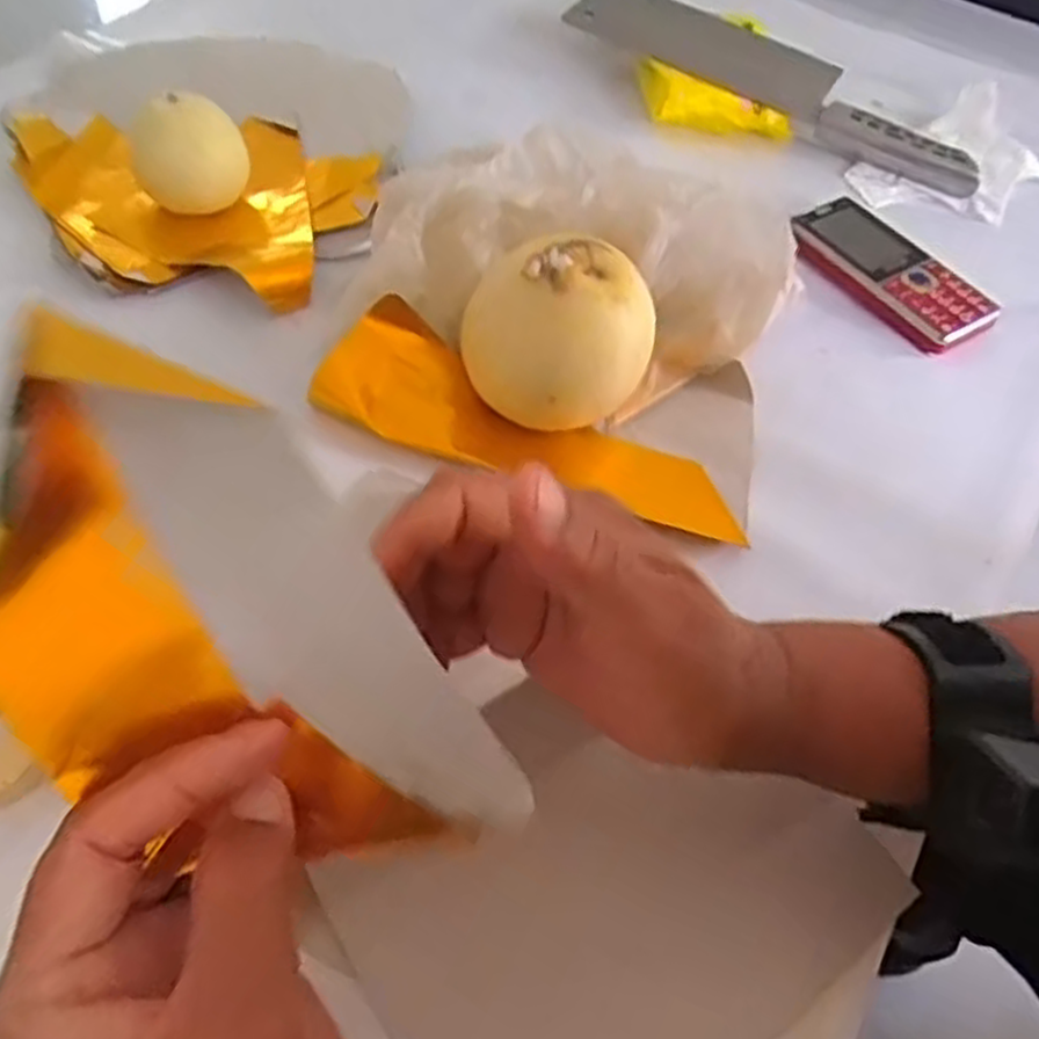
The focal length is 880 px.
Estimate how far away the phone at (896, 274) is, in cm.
48.9
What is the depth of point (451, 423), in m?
0.384
